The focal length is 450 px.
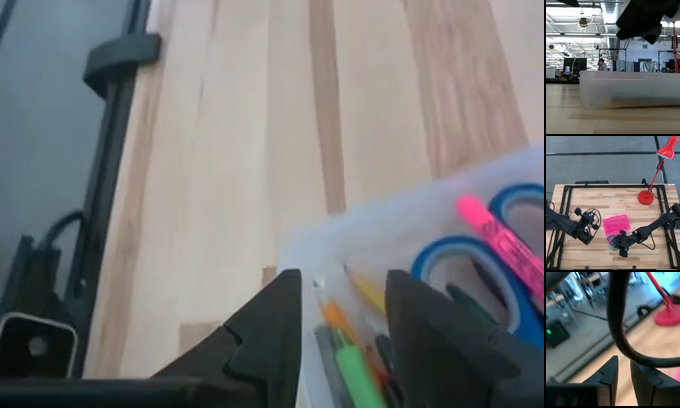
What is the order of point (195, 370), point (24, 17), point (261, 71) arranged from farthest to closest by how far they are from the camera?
point (24, 17) → point (261, 71) → point (195, 370)

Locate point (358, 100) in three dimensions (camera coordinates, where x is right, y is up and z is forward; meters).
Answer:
(0.049, 0.058, 0.251)

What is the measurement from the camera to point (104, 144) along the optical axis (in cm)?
30.3

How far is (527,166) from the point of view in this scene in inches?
7.94

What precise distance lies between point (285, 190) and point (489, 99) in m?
0.12

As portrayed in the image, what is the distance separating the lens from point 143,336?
232mm

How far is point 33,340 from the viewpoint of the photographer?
21.1 centimetres

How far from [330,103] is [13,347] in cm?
19.7

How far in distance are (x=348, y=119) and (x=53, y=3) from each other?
2.29 meters

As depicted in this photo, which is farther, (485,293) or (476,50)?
(476,50)

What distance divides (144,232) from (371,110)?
5.68 inches

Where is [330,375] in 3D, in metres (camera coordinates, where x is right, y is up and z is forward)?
(0.026, -0.074, 0.193)

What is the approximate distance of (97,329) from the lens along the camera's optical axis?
0.24m

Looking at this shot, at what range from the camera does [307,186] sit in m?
0.24

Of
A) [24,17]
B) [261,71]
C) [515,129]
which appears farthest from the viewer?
[24,17]

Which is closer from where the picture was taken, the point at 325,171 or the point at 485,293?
the point at 485,293

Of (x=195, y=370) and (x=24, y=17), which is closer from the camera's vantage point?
(x=195, y=370)

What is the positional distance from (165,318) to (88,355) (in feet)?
0.15

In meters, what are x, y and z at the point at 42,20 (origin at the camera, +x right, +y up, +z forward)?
(-1.015, 0.816, 2.071)

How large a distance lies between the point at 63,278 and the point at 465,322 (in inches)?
9.17

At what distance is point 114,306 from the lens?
246mm

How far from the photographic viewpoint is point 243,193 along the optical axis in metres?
0.25

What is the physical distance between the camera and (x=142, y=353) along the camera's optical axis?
229 millimetres
